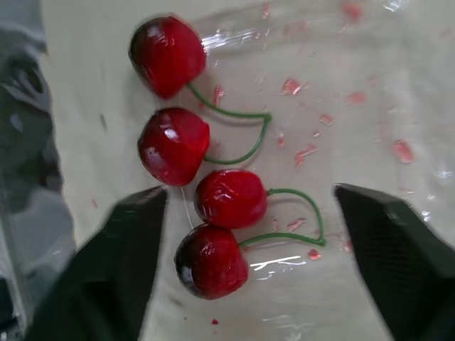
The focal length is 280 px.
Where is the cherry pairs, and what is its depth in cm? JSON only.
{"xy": [232, 199], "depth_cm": 11.3}
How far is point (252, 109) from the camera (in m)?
0.13
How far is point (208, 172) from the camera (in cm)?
13.6
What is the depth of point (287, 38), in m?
0.13
